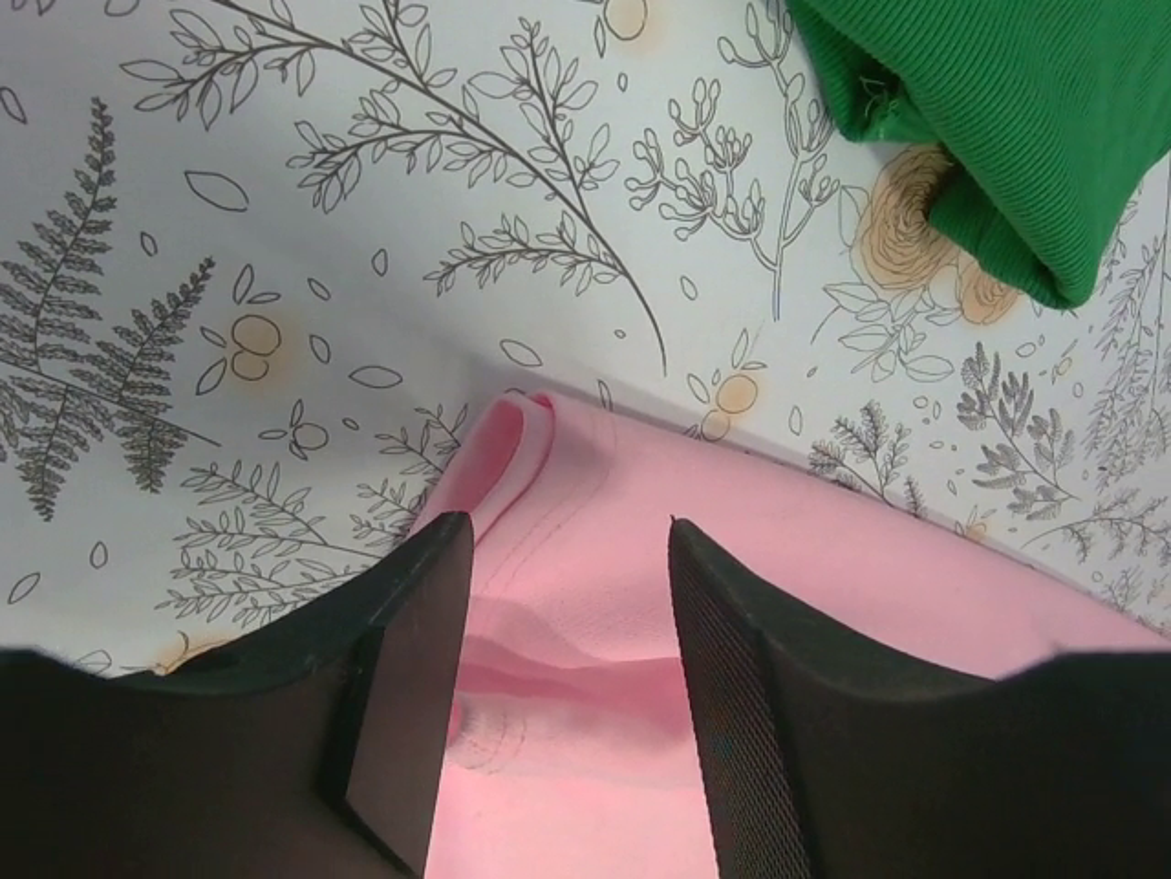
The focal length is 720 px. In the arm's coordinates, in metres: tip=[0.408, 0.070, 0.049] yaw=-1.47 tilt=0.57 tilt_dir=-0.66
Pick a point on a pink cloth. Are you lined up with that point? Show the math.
Pink cloth: pixel (551, 508)
Where the gripper would land: (530, 487)
Error right in the picture ≈ 0.006 m
Error up in the picture ≈ -0.009 m
Picture right, in the arm's axes = (cos(yaw), sin(yaw)) = (cos(-1.47), sin(-1.47)) = (0.101, -0.995)
Picture up, in the arm's axes = (-sin(yaw), cos(yaw)) = (0.995, 0.101)
Move = error right × picture right + error up × picture up = 0.006 × (0.101, -0.995) + (-0.009) × (0.995, 0.101) = (-0.008, -0.007) m
Goal = tip + move = (0.408, 0.070) + (-0.008, -0.007) = (0.400, 0.063) m
Length of the move = √((-0.008)² + (-0.007)²) = 0.011 m
Lined up (within 0.02 m)? 0.011 < 0.02, so yes
